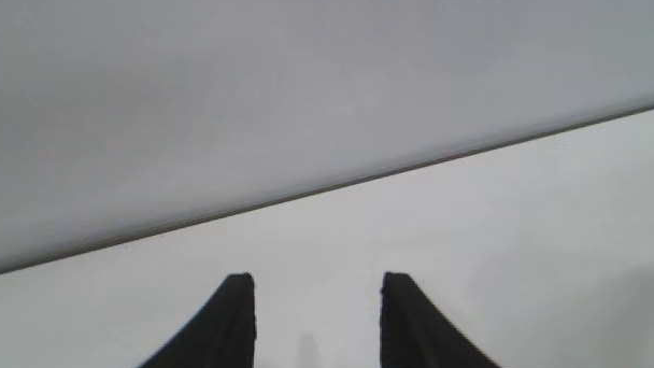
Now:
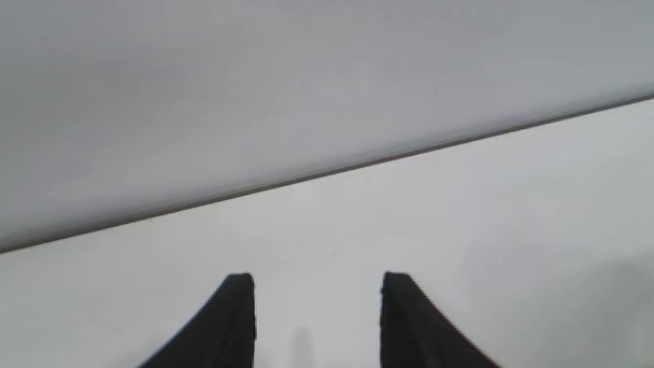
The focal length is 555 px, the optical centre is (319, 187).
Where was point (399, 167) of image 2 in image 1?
[407, 179]
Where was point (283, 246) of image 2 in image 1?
[291, 260]
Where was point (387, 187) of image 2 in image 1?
[395, 199]
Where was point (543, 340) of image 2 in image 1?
[556, 353]
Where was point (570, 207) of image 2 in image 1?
[581, 217]
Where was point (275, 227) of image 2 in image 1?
[283, 241]
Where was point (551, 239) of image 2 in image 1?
[562, 250]
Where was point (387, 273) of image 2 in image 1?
on the gripper
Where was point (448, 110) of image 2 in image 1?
[455, 121]
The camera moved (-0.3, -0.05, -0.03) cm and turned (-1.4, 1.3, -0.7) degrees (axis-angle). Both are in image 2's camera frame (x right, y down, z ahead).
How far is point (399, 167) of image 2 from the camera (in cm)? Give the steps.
Same point in image 1: (407, 179)
Lens distortion: small
With the camera's turn undone = (407, 179) rotated by (1.4, -1.3, 0.7) degrees = (394, 166)
Disparity in x = 394 - 399 = -5 px, too small to triangulate
Estimated depth ~ 31.9 cm
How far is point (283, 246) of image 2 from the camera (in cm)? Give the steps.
Same point in image 1: (291, 260)
Lens distortion: small
With the camera's turn undone = (291, 260) rotated by (1.4, -1.3, 0.7) degrees = (278, 246)
Disparity in x = 278 - 283 = -5 px, too small to triangulate
Estimated depth ~ 29.4 cm
